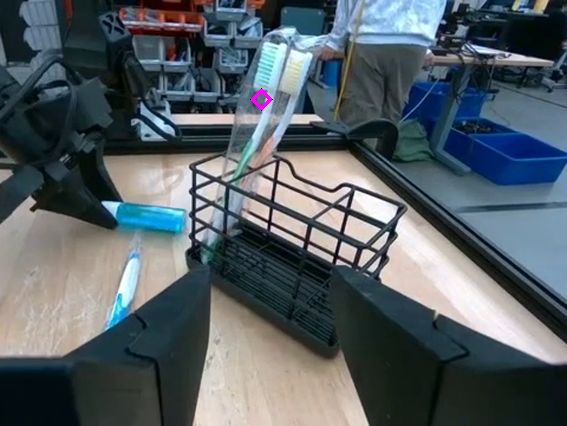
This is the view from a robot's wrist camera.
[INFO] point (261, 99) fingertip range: 7in
